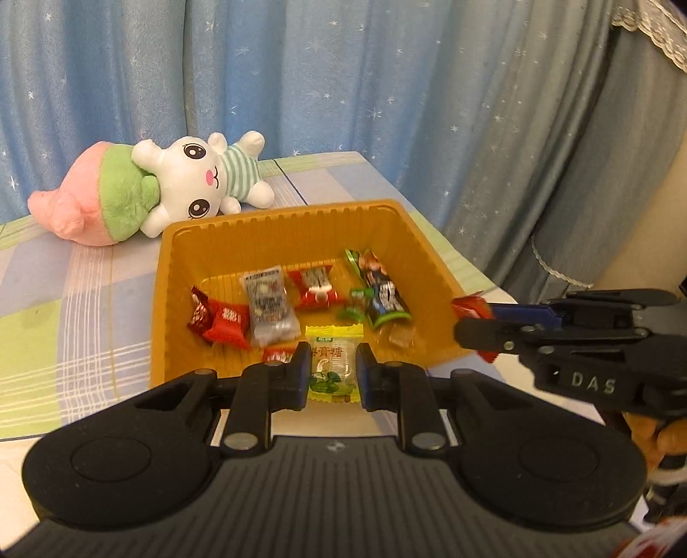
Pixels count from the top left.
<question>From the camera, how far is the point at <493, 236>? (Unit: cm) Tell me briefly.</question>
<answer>The camera is separated from the point at <493, 236> by 120.7 centimeters.</answer>
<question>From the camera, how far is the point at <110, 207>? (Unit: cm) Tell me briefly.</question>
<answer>The camera is separated from the point at <110, 207> by 30.4 centimeters.</answer>
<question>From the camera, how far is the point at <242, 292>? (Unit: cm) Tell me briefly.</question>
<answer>The camera is separated from the point at <242, 292> by 34.1 centimeters.</answer>
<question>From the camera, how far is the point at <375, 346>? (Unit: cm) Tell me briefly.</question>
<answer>The camera is separated from the point at <375, 346> by 31.0 centimeters.</answer>
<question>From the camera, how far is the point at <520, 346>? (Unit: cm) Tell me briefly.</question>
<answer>The camera is separated from the point at <520, 346> by 14.2 centimeters.</answer>
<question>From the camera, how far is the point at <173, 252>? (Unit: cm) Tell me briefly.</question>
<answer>The camera is separated from the point at <173, 252> by 29.2 centimeters.</answer>
